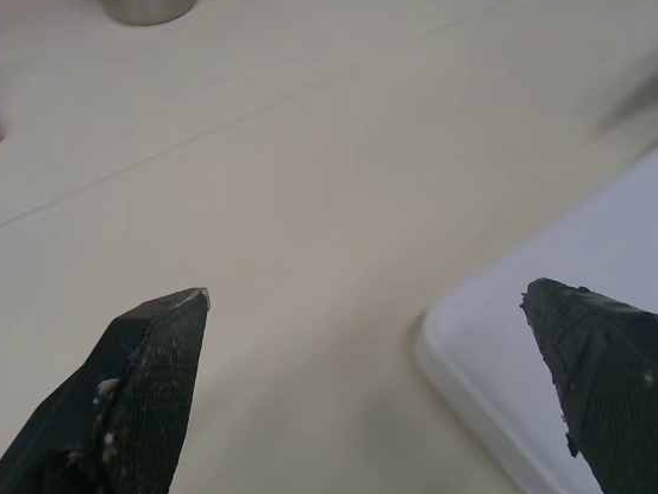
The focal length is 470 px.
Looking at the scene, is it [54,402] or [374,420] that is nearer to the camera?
[54,402]

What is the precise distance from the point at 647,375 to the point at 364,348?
134mm

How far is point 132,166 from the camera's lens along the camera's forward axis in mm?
266

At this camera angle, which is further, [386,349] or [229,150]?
[229,150]

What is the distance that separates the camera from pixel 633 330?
0.232 ft

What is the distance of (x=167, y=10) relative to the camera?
0.357 meters

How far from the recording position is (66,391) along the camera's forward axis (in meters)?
0.062

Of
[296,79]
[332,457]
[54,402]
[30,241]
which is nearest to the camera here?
[54,402]

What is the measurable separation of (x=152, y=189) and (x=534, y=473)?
0.220 metres

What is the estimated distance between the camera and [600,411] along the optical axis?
7.4 centimetres

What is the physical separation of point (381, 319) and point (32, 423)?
152 mm

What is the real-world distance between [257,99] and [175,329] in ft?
0.795

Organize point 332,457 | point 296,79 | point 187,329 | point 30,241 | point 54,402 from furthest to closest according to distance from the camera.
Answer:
point 296,79
point 30,241
point 332,457
point 187,329
point 54,402

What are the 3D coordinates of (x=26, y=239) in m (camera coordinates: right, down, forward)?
(-0.153, -0.004, 0.238)

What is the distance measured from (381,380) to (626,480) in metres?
0.121

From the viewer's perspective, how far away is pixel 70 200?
0.253m

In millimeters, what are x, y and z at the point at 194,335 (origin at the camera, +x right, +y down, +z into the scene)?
(-26, 17, 92)

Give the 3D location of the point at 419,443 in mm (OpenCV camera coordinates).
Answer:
(33, 73, 172)

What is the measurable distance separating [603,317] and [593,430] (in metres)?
0.019

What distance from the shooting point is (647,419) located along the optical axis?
63 mm

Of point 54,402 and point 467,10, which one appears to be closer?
point 54,402

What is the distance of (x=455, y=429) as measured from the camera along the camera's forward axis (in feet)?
0.574

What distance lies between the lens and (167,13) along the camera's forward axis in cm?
35.8
